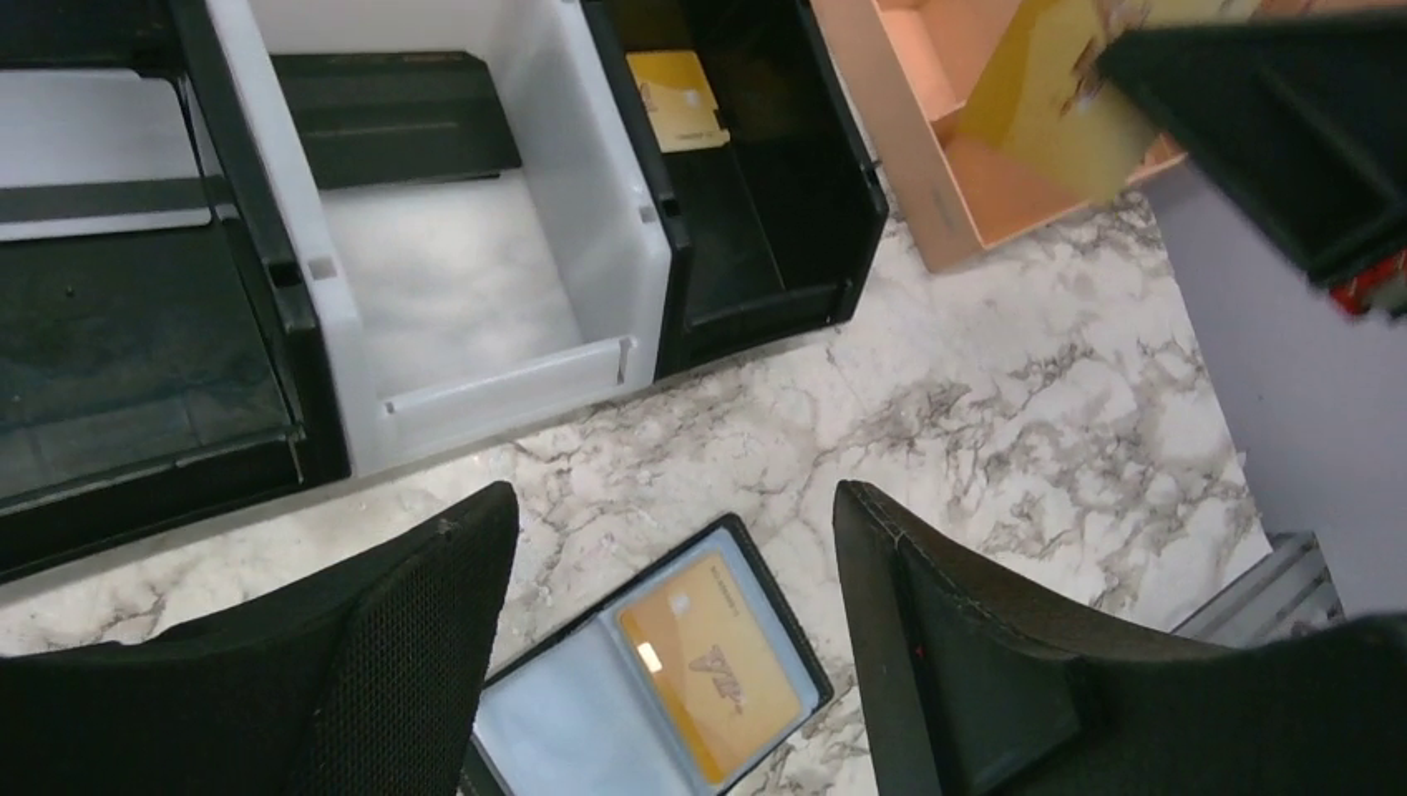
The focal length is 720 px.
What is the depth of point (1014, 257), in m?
0.499
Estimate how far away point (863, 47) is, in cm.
42.6
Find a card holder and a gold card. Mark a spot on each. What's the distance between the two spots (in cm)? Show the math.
Card holder: at (652, 700), depth: about 30.2 cm
Gold card: at (691, 629), depth: about 31.5 cm
Difference in the image plane: about 3.1 cm
Depth difference = 31.5 - 30.2 = 1.3 cm
Distance = sqrt(difference in the image plane^2 + depth difference^2) = sqrt(3.1^2 + 1.3^2) = 3.4 cm
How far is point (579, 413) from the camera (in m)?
0.321
